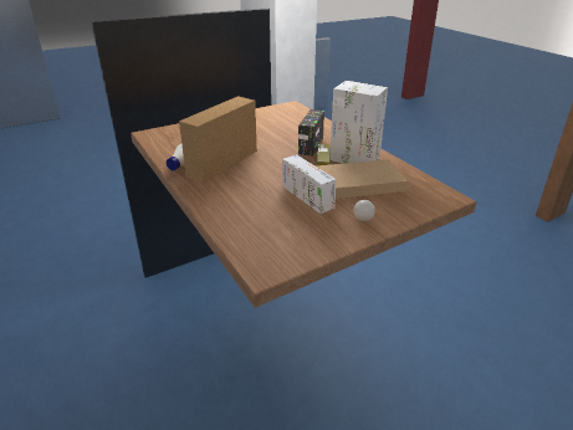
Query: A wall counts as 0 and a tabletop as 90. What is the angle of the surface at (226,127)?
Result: 0°
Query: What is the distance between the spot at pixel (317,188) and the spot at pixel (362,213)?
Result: 100 mm
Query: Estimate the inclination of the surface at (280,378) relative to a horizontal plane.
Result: 0°
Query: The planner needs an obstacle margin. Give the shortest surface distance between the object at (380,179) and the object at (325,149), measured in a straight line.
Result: 21 mm
